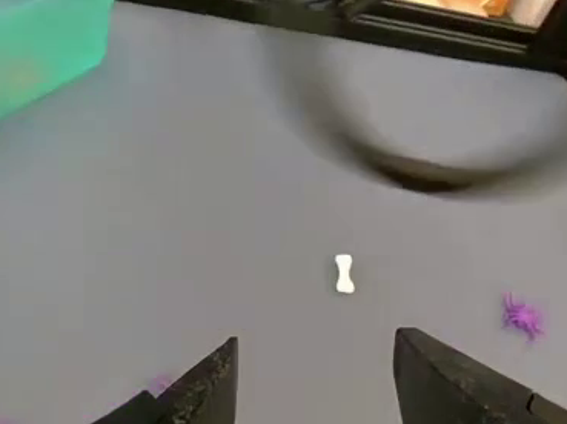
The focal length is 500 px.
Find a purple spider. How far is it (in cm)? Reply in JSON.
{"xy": [523, 317], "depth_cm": 28.8}
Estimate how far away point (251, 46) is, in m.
0.42
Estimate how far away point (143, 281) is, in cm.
25.6
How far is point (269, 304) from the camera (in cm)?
26.2
